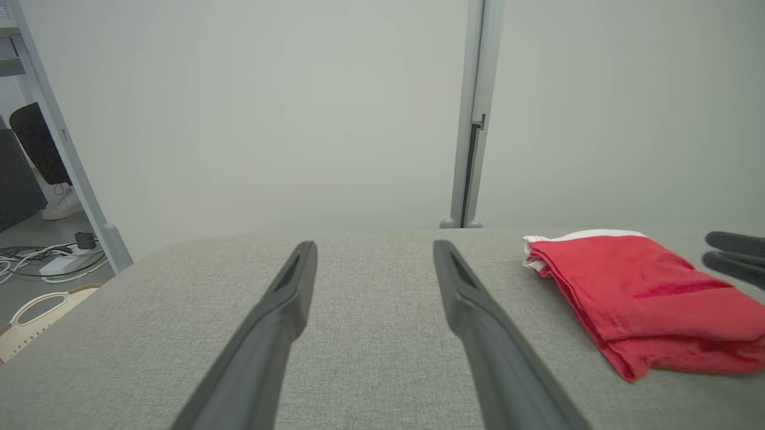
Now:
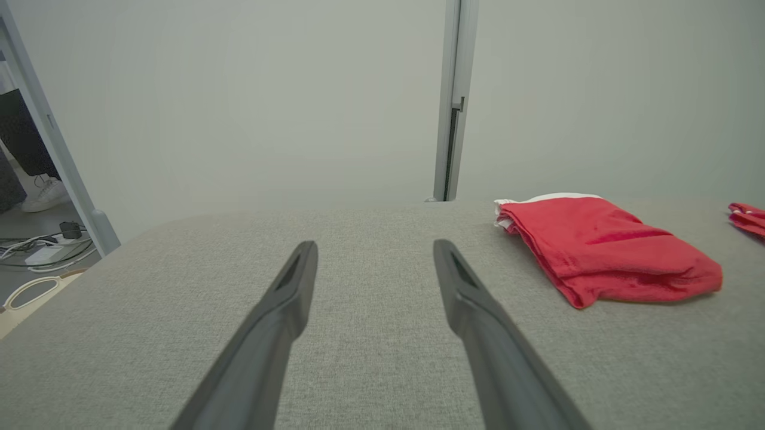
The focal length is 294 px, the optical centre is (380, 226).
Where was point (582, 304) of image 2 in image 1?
[632, 376]
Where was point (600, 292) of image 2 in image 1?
[654, 360]
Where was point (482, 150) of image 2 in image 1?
[503, 170]
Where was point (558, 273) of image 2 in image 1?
[604, 336]
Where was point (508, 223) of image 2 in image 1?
[540, 266]
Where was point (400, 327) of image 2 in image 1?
[416, 400]
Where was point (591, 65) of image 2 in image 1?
[622, 82]
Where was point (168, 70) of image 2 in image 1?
[182, 87]
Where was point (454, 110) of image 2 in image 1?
[474, 126]
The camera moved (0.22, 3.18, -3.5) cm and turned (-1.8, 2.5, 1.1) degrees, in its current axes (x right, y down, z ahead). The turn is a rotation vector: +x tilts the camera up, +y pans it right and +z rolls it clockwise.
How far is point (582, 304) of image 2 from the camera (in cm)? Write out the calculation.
Same point in image 1: (632, 376)
Lens distortion: too large to triangulate
Depth ≈ 25.3 cm
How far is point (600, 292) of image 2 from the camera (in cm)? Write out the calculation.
Same point in image 1: (654, 360)
Lens distortion: too large to triangulate
Depth ≈ 25.8 cm
